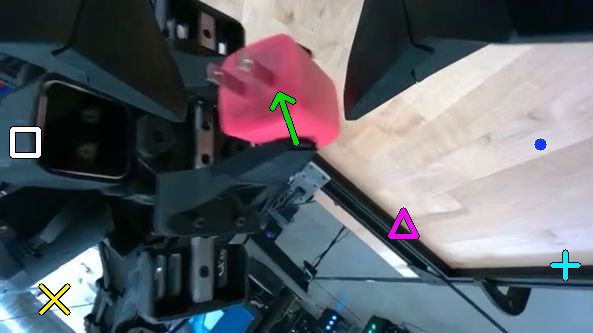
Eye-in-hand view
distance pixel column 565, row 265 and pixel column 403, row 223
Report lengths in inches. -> roughly 8.7 in
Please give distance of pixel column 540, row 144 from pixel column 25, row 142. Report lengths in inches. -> roughly 15.2 in
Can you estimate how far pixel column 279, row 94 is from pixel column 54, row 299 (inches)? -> roughly 209.3 in
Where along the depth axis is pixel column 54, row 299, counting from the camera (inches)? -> roughly 155.4 in
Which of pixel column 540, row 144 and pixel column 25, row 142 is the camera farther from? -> pixel column 540, row 144
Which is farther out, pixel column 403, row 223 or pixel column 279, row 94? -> pixel column 403, row 223
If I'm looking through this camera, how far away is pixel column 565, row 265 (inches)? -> roughly 14.6 in
